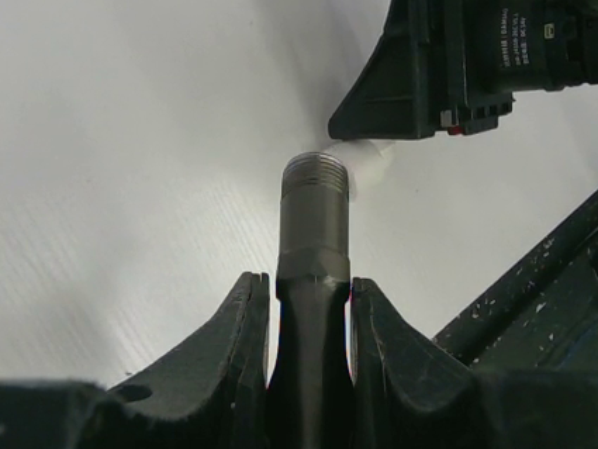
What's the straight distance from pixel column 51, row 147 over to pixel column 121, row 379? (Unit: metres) That's roughly 0.129 m.
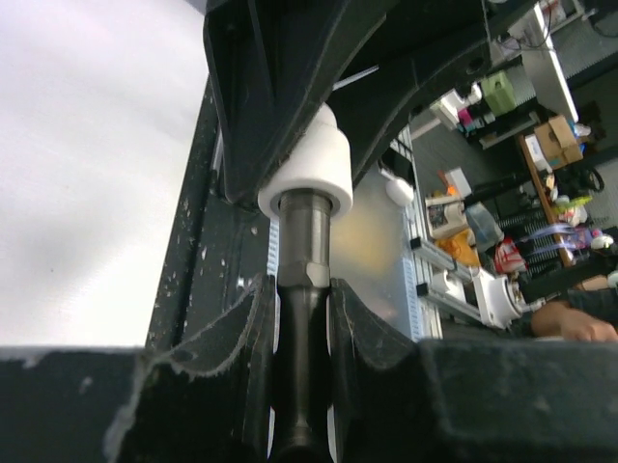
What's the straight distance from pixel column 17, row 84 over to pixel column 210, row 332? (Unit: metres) That's roughly 0.440 m.
